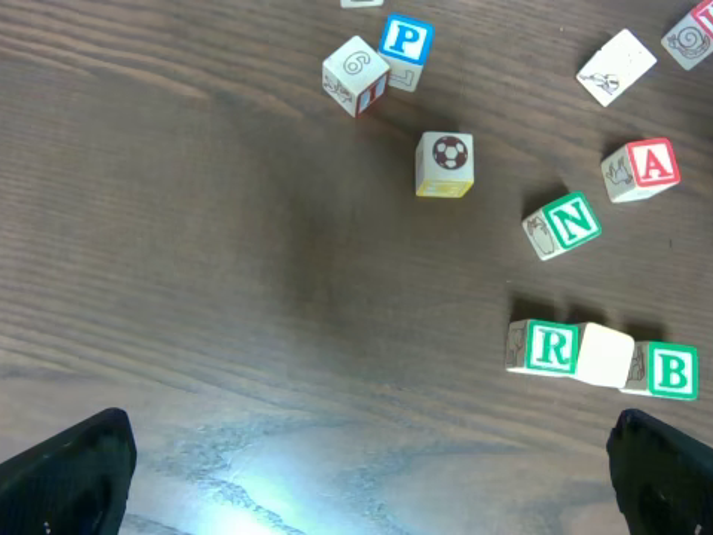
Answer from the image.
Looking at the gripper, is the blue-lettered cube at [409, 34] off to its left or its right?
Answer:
Right
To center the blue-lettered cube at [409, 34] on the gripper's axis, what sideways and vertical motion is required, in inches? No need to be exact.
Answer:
1 inch to the right / 3 inches up
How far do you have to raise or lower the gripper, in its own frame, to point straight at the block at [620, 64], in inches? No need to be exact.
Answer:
2 inches up
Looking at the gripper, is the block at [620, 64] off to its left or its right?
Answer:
Right
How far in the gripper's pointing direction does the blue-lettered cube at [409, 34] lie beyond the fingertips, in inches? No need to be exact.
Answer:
10 inches
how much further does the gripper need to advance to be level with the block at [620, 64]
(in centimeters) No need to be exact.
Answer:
26 centimeters
